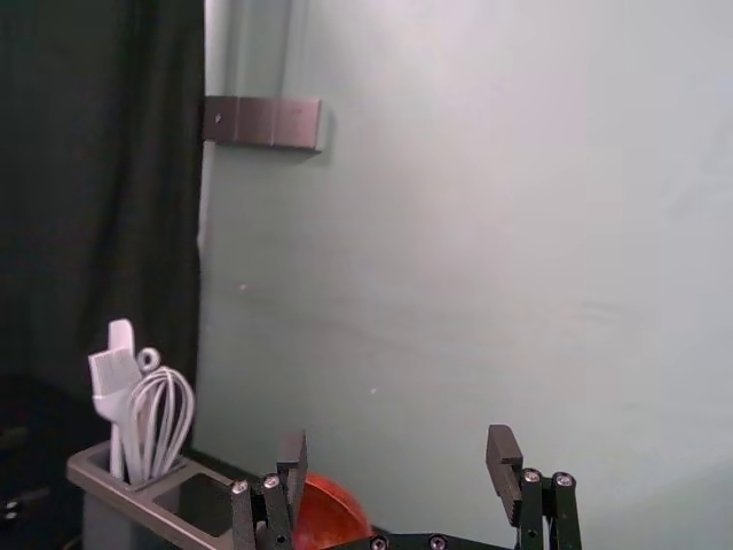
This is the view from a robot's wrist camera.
How far off is the panel seen at 263,122 from the surface at 190,104 (cm)? Format: JSON
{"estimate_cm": 17.2}

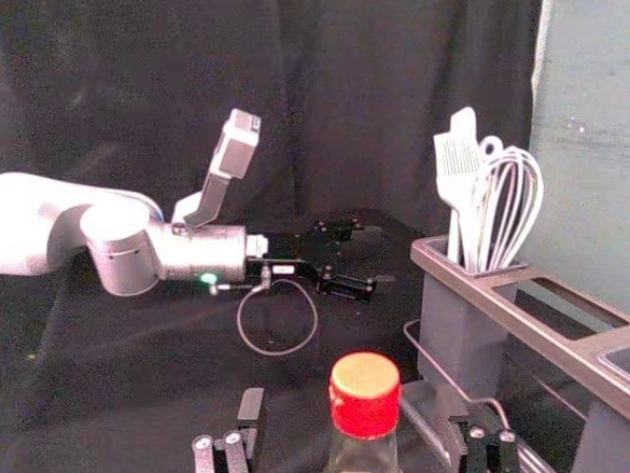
How far off is the surface at 474,2 from the red cap seen at 365,394 (cm)? Format: JSON
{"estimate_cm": 86.5}

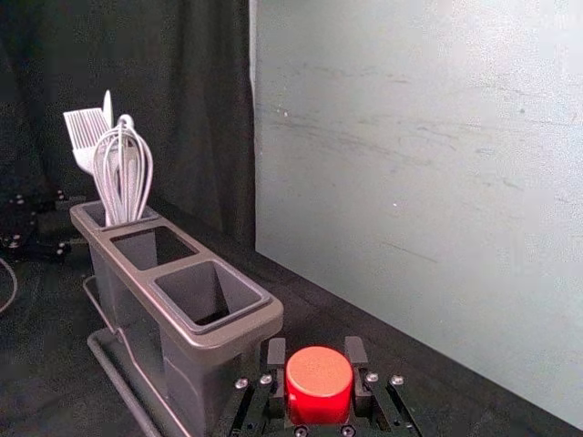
How far off is the red cap seen at 319,373 from the surface at 79,355 (cm)? Format: JSON
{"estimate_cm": 34.1}

